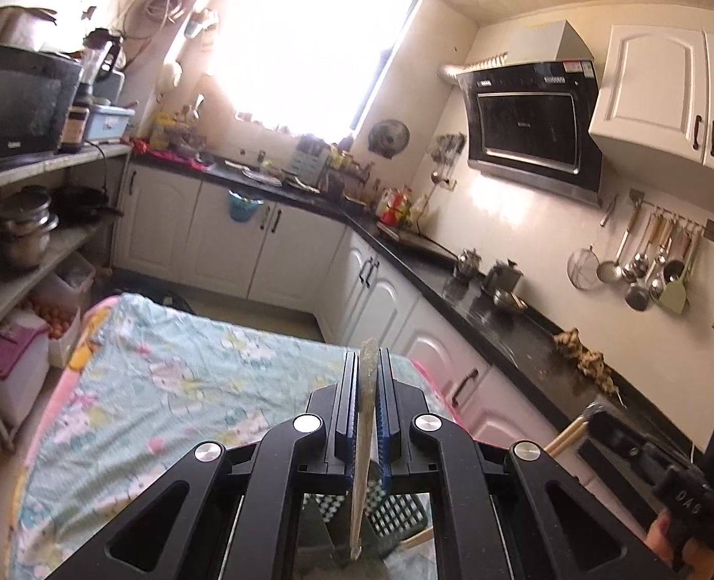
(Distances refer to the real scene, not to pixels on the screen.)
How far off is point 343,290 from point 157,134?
1.49 metres

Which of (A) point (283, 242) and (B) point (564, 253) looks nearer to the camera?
(B) point (564, 253)

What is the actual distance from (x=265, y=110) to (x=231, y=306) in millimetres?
1294

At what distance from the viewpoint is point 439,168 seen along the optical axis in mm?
2009

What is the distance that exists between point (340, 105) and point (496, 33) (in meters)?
1.37

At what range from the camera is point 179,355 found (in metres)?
0.50

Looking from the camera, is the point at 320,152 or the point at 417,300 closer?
the point at 417,300

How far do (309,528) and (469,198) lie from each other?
178.7 centimetres

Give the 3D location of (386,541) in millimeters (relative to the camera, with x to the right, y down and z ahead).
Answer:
(30, 268, 259)

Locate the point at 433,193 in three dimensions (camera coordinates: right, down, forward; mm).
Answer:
(511, -646, 2007)

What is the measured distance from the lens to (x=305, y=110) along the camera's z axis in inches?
74.88

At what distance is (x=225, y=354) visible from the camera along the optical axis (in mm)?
568

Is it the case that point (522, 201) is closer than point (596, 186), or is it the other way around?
point (596, 186)

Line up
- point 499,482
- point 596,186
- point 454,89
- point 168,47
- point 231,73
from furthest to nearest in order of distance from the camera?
point 454,89 → point 231,73 → point 168,47 → point 596,186 → point 499,482

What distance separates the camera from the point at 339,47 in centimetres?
176.2

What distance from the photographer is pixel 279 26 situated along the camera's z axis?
1.56 meters

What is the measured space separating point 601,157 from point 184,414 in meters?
1.41

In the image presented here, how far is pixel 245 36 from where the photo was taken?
1527 millimetres

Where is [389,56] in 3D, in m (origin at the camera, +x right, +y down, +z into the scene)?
(0.236, -1.729, 1.883)

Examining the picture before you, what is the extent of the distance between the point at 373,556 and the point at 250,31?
99.29 inches

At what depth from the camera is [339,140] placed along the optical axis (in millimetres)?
2038

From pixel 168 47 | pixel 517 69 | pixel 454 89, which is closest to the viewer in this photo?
pixel 517 69

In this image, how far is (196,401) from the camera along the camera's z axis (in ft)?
1.43
